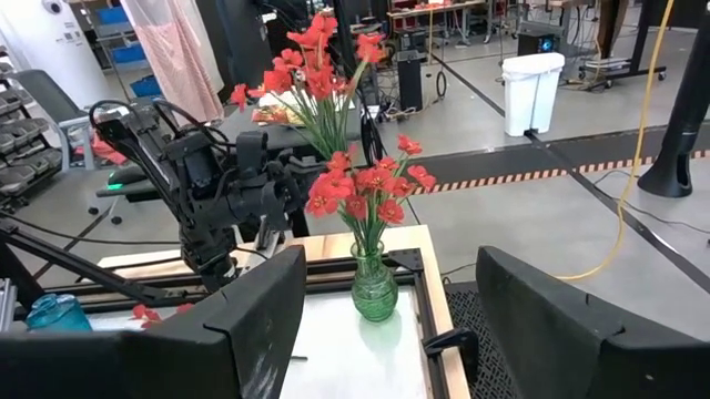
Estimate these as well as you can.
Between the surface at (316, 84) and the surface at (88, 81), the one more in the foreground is the surface at (316, 84).
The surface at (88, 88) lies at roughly 3.74 metres from the camera.
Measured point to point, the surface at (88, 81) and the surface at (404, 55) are 3.35 metres apart.
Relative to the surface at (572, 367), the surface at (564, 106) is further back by 3.52 metres.
